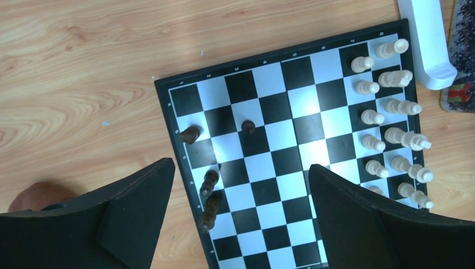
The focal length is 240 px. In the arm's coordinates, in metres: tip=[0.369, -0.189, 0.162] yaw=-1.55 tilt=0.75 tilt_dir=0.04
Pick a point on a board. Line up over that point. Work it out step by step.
Board: pixel (284, 88)
Spot straight below the gripper: (243, 139)
Offset right in the image: about 0.044 m
Offset up in the image: about 0.058 m
Image right, in the arm's axes = (cos(yaw), sin(yaw)) = (cos(-1.55), sin(-1.55)) = (0.021, -1.000)
Image up, in the arm's axes = (-sin(yaw), cos(yaw)) = (1.000, 0.021)
Move = offset right * image right + offset up * image up = 0.044 * (0.021, -1.000) + 0.058 * (1.000, 0.021) = (0.059, -0.043) m
Target = tip + move = (0.369, -0.189) + (0.059, -0.043) = (0.428, -0.232) m
Length of the move = sqrt(0.059^2 + (-0.043)^2) = 0.073 m
Lined up already (within 0.02 m)? 0.073 >= 0.02, so no
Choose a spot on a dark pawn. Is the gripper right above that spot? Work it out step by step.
Dark pawn: pixel (189, 135)
Spot straight below the gripper: (243, 139)
Offset right in the image: about -0.055 m
Offset up in the image: about 0.006 m
Image right, in the arm's axes = (cos(yaw), sin(yaw)) = (cos(-1.55), sin(-1.55)) = (0.021, -1.000)
Image up, in the arm's axes = (-sin(yaw), cos(yaw)) = (1.000, 0.021)
Move = offset right * image right + offset up * image up = -0.055 * (0.021, -1.000) + 0.006 * (1.000, 0.021) = (0.005, 0.055) m
Target = tip + move = (0.369, -0.189) + (0.005, 0.055) = (0.374, -0.134) m
Length of the move = sqrt(0.005^2 + 0.055^2) = 0.055 m
Lined up (within 0.02 m)? 0.055 >= 0.02, so no
